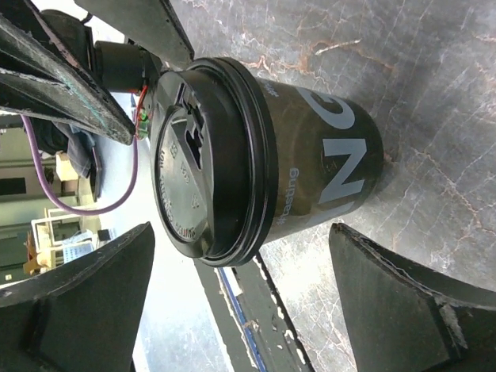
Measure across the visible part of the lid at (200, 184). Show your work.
Physical size ≈ 7.1 cm
Opposite edges: (198, 71), (202, 257)
Apparent size = √((202 - 198)² + (257 - 71)²) = 186 px
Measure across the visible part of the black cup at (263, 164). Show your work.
Physical size ≈ 7.6 cm
Opposite edges: (213, 59), (296, 231)
Apparent size = √((296 - 213)² + (231 - 59)²) = 191 px
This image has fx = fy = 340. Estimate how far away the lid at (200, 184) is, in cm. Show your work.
Distance from the camera = focal length × physical size / apparent size = 340 × 7.1 / 186 = 13.0 cm
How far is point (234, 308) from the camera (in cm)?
32.8
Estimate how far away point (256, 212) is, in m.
0.120
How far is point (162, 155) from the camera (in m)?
0.155
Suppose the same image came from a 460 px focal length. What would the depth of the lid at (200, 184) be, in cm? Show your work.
Distance from the camera = focal length × physical size / apparent size = 460 × 7.1 / 186 = 17.6 cm
